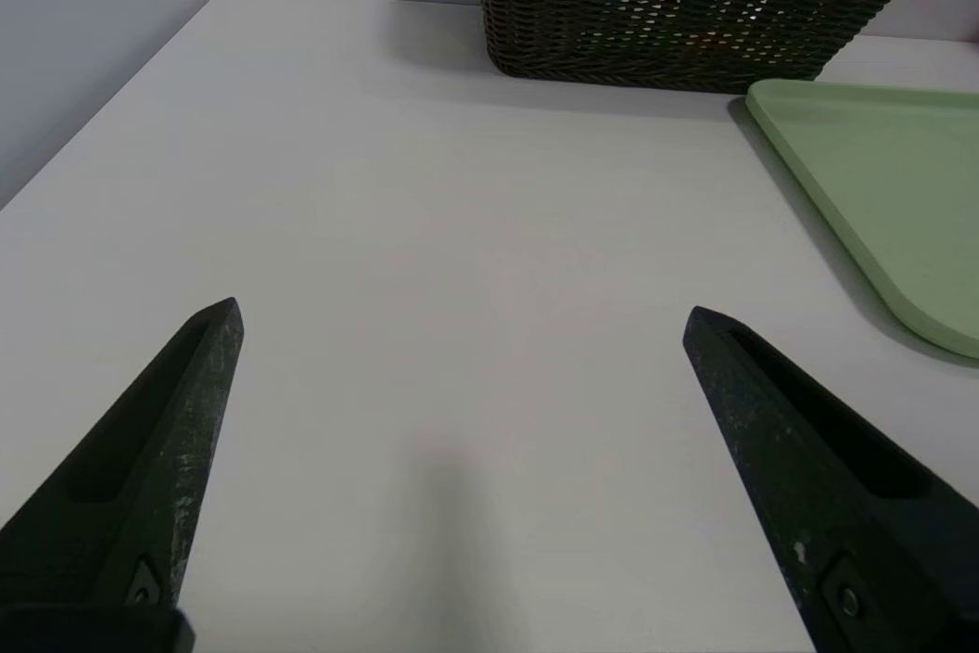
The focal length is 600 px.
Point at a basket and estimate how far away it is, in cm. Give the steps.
Pixel: (691, 44)
Edge pixels: (488, 46), (842, 46)
Apparent span = 842 - 488 = 354 px
Real span: about 23.7 cm
Distance from the camera = focal length * real span / apparent span = 600 * 23.7 / 354 = 40.2 cm
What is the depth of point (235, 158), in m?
0.34
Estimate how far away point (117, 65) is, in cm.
42.5
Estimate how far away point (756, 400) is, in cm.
9.6
